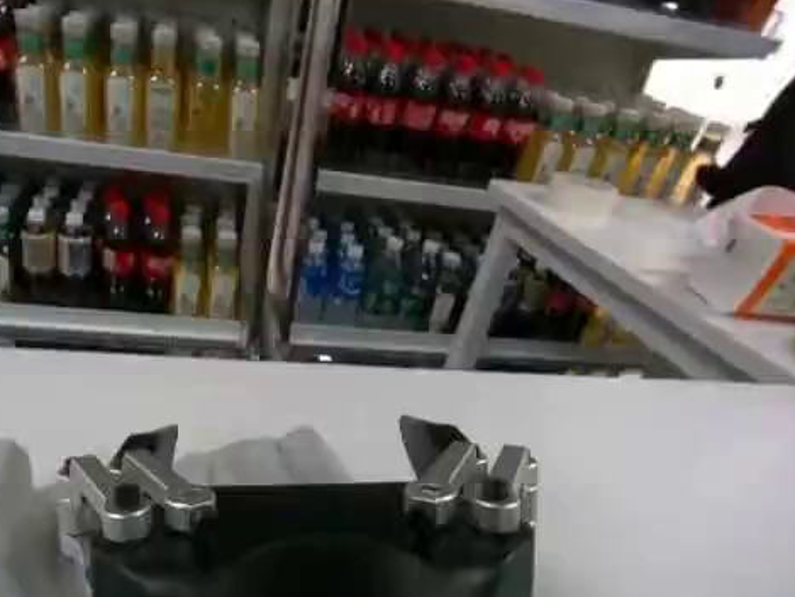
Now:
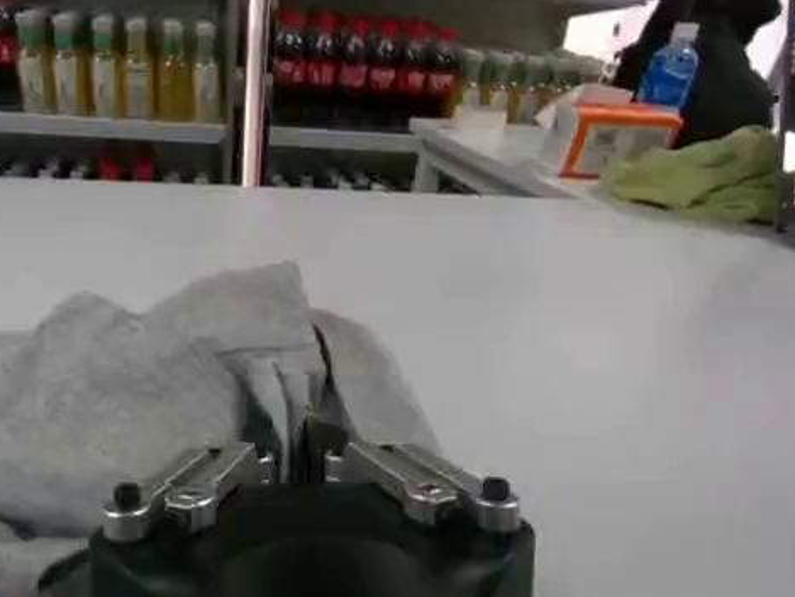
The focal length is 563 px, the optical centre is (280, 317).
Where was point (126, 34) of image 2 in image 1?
[151, 46]
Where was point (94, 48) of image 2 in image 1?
[110, 59]
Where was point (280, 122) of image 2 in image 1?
[328, 164]
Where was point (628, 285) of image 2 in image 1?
out of view
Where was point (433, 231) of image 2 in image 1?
[680, 510]
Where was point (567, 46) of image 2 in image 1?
[650, 91]
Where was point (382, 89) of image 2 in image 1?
[451, 133]
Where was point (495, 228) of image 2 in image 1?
[760, 488]
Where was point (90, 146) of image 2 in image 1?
[96, 172]
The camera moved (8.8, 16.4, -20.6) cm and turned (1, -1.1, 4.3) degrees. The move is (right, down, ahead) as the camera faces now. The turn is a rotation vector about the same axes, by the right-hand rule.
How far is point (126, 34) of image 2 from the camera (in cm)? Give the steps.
Same point in image 1: (151, 46)
Lens distortion: small
Without the rotation = (151, 46) rotated by (-1, 1.1, -4.3) degrees = (144, 69)
Parallax in y = 69 - 34 = 35 px
Pixels from centre = 69 - 317 = -248 px
Depth = (focal length · move down - pixels from centre · move ahead) / parallax = (563 · 16.4 - (-248) · (-20.6)) / 35 = (9233.2 - 5108.8) / 35 = 4124.4 / 35 = 117.8 cm
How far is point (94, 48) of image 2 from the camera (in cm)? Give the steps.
Same point in image 1: (110, 59)
Lens distortion: small
Without the rotation = (110, 59) rotated by (-1, 1.1, -4.3) degrees = (105, 85)
Parallax in y = 85 - 48 = 37 px
Pixels from centre = 85 - 317 = -232 px
Depth = (focal length · move down - pixels from centre · move ahead) / parallax = (563 · 16.4 - (-232) · (-20.6)) / 37 = (9233.2 - 4779.2) / 37 = 4454 / 37 = 120.4 cm
